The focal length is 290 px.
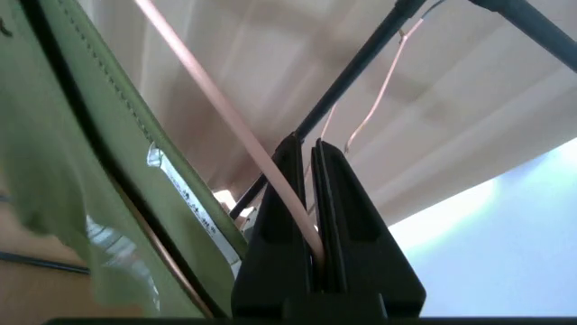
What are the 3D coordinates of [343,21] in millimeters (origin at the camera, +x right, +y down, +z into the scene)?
(104, -272, 550)

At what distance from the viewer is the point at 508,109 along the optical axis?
751mm

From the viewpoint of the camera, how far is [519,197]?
0.84 meters

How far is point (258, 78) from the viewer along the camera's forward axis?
67.1 centimetres

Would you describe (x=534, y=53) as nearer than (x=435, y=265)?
Yes

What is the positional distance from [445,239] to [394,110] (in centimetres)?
53.7

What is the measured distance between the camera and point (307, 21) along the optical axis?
0.55 m

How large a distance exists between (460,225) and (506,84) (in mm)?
483

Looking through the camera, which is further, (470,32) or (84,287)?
(84,287)

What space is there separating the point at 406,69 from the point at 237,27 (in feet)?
1.24

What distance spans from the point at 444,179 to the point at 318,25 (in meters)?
0.69

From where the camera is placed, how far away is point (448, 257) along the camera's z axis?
100.0 cm

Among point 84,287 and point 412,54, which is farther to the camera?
point 84,287

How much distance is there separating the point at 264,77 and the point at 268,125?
6.94 inches

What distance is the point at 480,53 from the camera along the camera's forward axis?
0.61 meters

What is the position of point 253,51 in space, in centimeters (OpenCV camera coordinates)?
(-7.5, -23.7, 61.3)

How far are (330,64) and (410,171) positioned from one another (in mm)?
550

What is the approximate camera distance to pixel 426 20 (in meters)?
0.55

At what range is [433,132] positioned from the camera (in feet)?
2.75

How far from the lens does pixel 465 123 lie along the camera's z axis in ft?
2.63

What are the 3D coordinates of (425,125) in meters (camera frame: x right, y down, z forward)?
(0.380, -0.108, 0.816)
